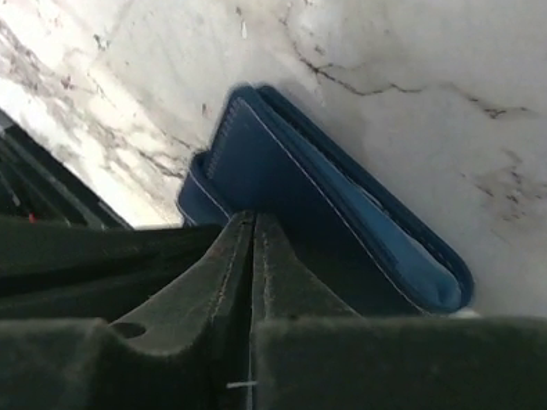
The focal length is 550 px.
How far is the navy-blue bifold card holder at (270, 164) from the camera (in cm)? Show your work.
Physical span ≈ 7.9 cm
Opposite edges: (211, 145), (473, 282)
Span in pixels = sqrt((473 - 211)^2 + (282 - 145)^2) = 296 px
Depth = focal length * physical span / span in pixels = 550 * 7.9 / 296 = 14.7 cm
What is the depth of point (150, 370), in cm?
4.3
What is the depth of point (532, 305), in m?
0.116
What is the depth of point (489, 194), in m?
0.110
